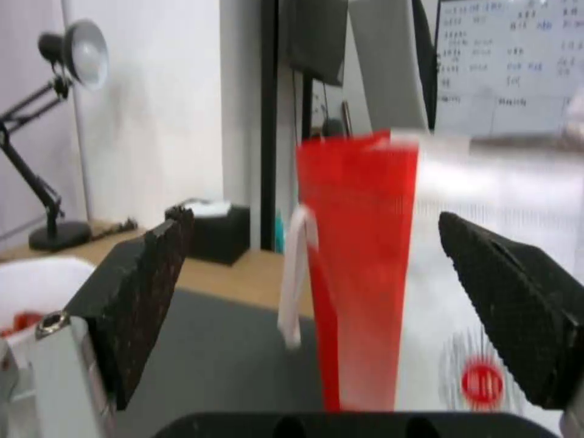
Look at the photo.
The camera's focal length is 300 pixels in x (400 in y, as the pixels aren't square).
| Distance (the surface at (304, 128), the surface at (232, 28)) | 0.622 m |
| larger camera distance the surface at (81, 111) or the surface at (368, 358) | the surface at (81, 111) |
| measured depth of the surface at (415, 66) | 1.398 m |
